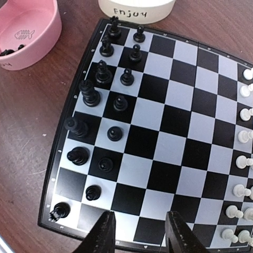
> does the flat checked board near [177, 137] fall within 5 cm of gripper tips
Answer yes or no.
no
